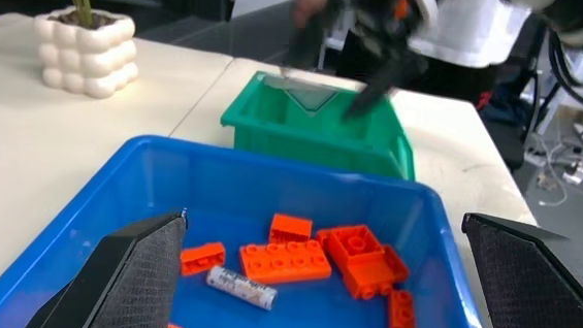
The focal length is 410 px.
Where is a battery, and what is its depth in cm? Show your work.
Pixel: (240, 288)
Edges: (206, 273), (273, 301)
Apparent span = √((273 − 206)² + (301 − 273)²) = 73 px
True span ≈ 4.8 cm
Depth = focal length × true span ÷ apparent span = 410 × 4.8 ÷ 73 = 27.0 cm
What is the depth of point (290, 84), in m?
0.43
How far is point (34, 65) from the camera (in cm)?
55.9
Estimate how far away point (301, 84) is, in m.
0.42
